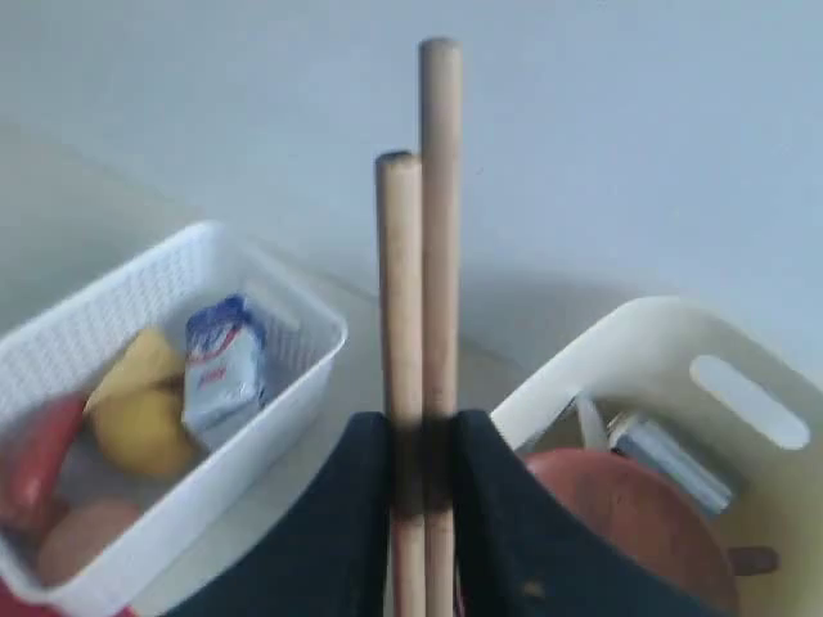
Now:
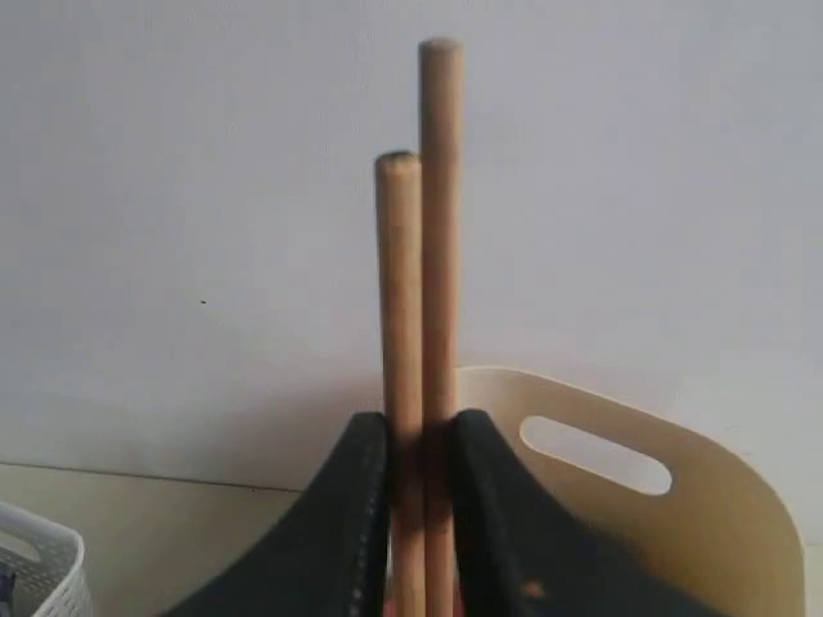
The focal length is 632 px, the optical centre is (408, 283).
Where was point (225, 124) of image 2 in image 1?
[570, 41]
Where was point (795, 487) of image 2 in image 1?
out of view
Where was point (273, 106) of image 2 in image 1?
[620, 39]
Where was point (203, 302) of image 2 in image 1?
[472, 174]
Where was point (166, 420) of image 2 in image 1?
hidden
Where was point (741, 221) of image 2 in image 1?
out of view
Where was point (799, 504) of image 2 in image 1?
out of view
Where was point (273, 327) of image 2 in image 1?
[519, 211]
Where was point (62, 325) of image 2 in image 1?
[347, 154]
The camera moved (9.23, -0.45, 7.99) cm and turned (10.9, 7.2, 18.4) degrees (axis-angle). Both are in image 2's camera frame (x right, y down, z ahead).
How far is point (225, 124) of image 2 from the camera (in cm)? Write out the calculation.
Match in image 1: (570, 41)
Lens distortion: small
Without the rotation = (570, 41) rotated by (-10.9, -7.2, -18.4) degrees = (422, 149)
Shift in x = 422 - 225 = 197 px
Pixels from centre = 422 - 408 = 14 px
Depth = (focal length * move right - pixels from centre * move ahead) / shift = (632 * 9.23 - 14 * 7.99) / 197 = (5833.36 - 111.86) / 197 = 5721.5 / 197 = 29.0 cm
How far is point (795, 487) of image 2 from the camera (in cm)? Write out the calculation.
Match in image 1: out of view, so can't triangulate
Depth by eye: about 37.6 cm
